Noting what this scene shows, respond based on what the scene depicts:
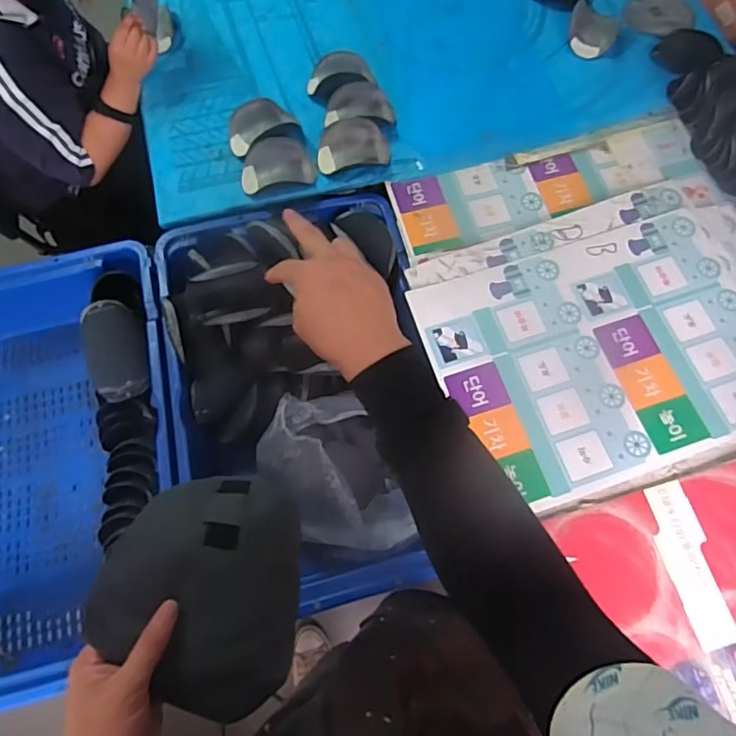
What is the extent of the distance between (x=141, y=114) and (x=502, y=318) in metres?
0.84

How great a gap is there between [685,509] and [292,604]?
0.62m

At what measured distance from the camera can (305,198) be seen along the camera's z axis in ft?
3.45

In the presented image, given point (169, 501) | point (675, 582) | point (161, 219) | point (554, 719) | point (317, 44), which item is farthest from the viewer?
point (317, 44)

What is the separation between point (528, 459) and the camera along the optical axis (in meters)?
0.85

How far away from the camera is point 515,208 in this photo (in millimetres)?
1018

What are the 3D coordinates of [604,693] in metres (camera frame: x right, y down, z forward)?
(0.133, 0.181, 0.325)

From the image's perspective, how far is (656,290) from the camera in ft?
3.09

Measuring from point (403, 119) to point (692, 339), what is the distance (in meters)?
0.68

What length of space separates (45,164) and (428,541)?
3.613ft

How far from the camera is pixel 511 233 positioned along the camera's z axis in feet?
3.27

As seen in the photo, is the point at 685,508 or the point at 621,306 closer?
the point at 685,508

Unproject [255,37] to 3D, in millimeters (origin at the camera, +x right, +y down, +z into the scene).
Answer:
(-250, -737, 1201)

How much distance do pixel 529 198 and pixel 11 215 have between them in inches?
46.10

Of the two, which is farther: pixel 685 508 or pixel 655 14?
pixel 655 14

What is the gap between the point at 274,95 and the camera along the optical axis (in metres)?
1.14

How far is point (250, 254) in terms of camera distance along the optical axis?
0.98 metres

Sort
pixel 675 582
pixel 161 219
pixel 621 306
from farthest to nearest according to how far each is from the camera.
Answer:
pixel 161 219, pixel 621 306, pixel 675 582

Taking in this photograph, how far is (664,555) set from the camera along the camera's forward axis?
32.04 inches

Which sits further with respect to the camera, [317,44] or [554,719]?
[317,44]

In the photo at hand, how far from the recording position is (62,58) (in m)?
1.08

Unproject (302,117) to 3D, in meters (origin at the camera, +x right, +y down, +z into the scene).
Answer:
(-0.133, -0.518, 1.120)

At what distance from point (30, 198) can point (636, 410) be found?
1.32 m
